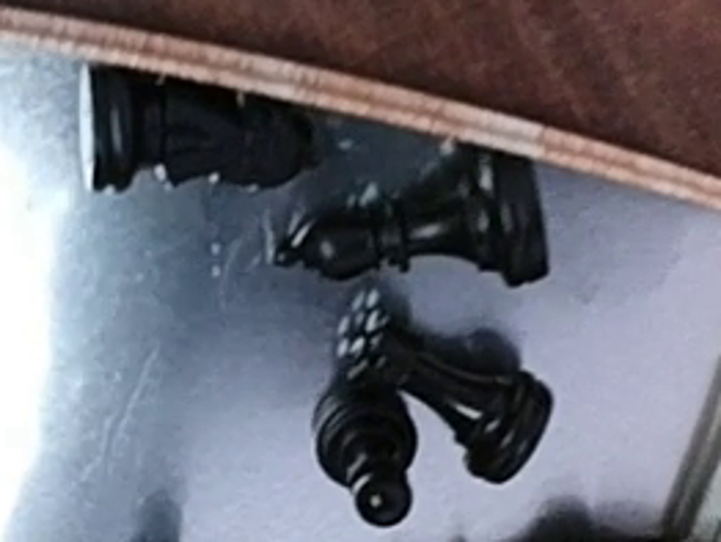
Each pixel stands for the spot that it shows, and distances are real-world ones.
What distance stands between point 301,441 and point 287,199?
39 millimetres

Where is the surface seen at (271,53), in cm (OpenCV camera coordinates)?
(-1.2, -3.1, 12.9)

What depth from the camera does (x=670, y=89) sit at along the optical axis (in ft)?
0.453

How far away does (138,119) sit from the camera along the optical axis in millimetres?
114

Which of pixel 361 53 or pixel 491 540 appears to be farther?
pixel 491 540

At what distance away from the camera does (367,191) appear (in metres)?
0.135

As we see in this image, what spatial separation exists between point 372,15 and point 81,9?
0.041 metres

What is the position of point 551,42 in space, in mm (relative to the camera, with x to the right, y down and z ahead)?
(29, -33, 134)

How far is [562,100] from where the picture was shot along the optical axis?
136 millimetres

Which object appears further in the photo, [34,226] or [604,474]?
[604,474]

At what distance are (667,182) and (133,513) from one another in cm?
9.7

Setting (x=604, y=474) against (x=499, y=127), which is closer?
(x=499, y=127)

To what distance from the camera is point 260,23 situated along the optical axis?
12.8 centimetres

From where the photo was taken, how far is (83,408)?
13.9cm

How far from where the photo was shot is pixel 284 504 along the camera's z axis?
0.148 meters

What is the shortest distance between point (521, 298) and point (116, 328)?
0.203 ft

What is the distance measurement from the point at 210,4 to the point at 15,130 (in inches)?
1.30

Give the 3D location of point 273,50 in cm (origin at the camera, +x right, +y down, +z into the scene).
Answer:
(-1.2, -3.1, 12.9)

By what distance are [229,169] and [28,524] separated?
0.229 feet

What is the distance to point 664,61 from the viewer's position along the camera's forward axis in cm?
13.7

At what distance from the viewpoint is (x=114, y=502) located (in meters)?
0.144
